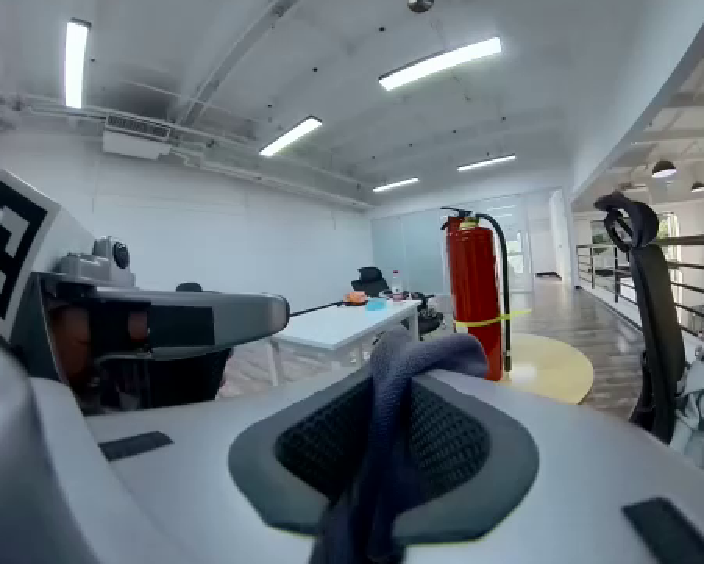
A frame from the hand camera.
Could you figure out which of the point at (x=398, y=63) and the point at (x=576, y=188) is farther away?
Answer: In this photo, of the point at (x=398, y=63) and the point at (x=576, y=188), the more distant one is the point at (x=576, y=188).
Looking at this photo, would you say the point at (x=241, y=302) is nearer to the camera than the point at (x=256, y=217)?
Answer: Yes.
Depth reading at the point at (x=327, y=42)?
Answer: Measured from the camera, the point at (x=327, y=42) is 207 centimetres away.
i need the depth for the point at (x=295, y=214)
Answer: From the lens, the point at (x=295, y=214) is about 517 centimetres away.
